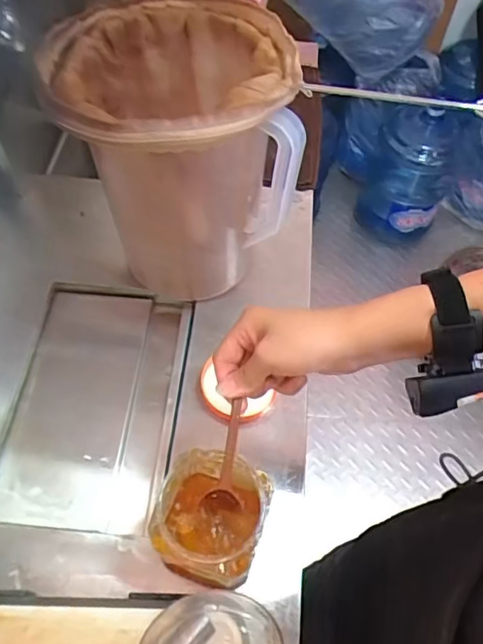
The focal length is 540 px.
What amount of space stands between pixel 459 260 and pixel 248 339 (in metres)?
1.121

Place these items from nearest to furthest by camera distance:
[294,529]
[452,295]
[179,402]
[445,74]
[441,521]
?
[452,295], [441,521], [179,402], [294,529], [445,74]

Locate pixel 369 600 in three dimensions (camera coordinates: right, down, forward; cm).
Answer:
(12.2, 26.4, 51.6)

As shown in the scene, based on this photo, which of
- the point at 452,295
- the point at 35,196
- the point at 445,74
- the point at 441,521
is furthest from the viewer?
the point at 445,74

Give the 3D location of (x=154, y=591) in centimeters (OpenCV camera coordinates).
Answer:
(-7.8, 24.4, 49.9)

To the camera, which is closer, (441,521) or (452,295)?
(452,295)

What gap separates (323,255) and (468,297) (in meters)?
1.338

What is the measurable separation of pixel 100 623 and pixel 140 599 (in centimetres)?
3.6

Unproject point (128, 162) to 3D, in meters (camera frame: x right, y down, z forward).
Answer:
(-0.103, -0.146, 0.491)

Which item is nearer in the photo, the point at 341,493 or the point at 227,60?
the point at 227,60

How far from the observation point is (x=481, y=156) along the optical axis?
1.480 metres

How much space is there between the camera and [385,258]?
1.715 m

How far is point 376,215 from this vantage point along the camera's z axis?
1713mm

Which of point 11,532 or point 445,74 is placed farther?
point 445,74

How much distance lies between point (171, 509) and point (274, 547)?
879mm

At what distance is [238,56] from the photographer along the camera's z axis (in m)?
0.533

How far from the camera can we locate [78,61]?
48.0cm

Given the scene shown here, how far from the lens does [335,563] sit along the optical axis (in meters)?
0.703

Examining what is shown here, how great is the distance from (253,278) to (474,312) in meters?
0.351

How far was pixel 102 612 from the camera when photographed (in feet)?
1.548

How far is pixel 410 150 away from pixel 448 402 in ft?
3.953

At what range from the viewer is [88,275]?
0.789m

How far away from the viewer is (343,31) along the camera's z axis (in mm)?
1431
